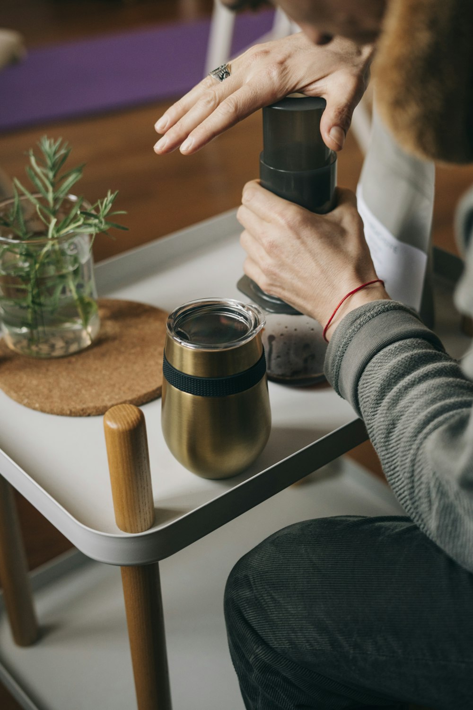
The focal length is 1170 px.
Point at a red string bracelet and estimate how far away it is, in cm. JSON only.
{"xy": [345, 300], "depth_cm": 88.3}
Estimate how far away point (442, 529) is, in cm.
79.3
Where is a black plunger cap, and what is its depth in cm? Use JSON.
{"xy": [294, 134], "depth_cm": 93.2}
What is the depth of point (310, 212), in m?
0.93
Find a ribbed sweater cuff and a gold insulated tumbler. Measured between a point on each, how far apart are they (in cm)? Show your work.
Ribbed sweater cuff: at (369, 341), depth ≈ 84.3 cm
Gold insulated tumbler: at (215, 386), depth ≈ 82.7 cm
Gap in the image plane ≈ 11.5 cm
Depth gap = 84.3 - 82.7 = 1.6 cm
Straight-line distance = √(gap in the image plane² + depth gap²) = √(11.5² + 1.6²) = 11.6 cm
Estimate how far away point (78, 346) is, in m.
1.02
